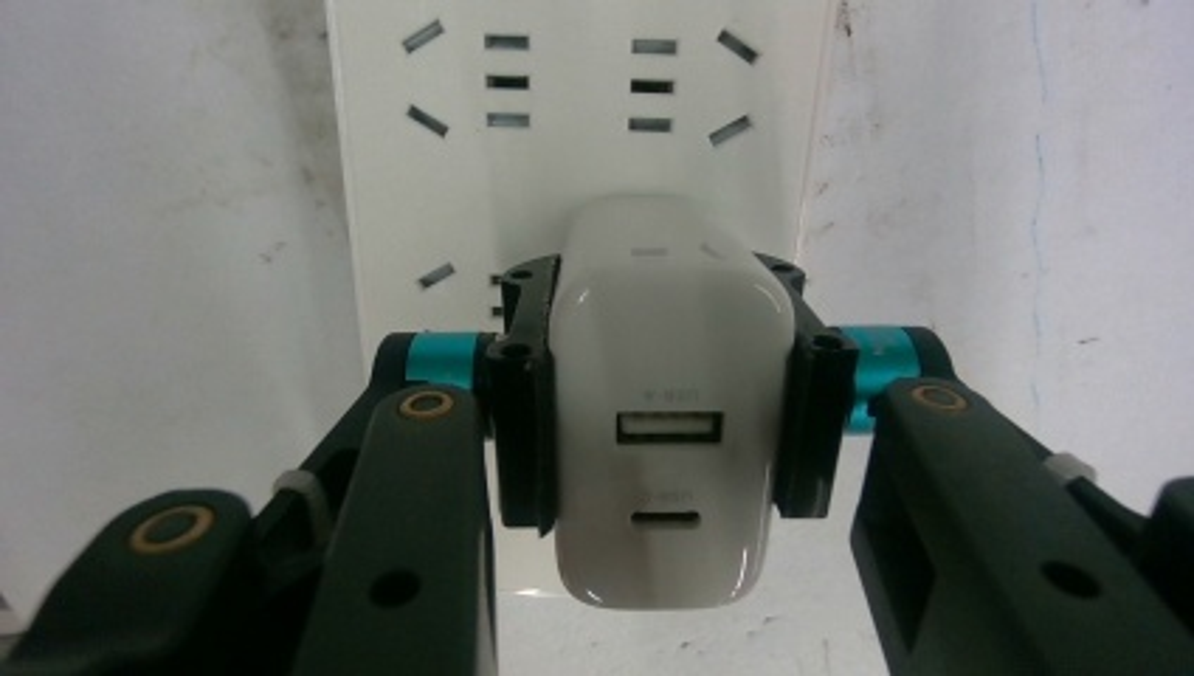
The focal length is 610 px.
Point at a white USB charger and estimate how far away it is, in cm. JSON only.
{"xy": [663, 409], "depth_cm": 8.6}
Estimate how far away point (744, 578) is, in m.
0.096
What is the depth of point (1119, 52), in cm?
13.1
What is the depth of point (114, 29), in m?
0.130
